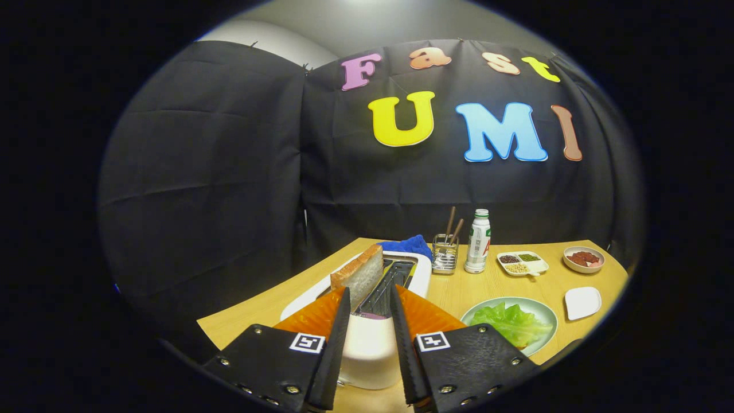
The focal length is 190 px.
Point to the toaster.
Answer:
(367, 338)

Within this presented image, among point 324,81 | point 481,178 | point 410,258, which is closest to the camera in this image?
point 410,258

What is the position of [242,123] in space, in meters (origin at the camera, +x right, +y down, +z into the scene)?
(-0.615, -0.491, 0.617)

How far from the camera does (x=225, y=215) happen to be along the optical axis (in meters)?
0.63

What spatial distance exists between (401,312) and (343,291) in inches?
2.14

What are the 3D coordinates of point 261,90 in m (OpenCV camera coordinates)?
(-0.591, -0.754, 0.640)

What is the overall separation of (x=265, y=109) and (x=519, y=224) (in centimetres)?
133.2

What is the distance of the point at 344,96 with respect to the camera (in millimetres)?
807

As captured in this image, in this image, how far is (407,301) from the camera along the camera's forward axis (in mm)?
116

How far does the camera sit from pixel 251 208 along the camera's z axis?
0.75 metres

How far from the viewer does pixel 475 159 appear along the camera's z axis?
2.023ft

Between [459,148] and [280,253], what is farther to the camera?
[280,253]

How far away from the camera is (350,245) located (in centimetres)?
79.1

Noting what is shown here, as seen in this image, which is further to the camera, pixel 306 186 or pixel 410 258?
pixel 306 186

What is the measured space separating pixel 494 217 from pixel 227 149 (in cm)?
116.3

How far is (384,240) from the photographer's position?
0.85m

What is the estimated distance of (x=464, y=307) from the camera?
0.33 metres

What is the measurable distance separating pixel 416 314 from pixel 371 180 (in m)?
0.76
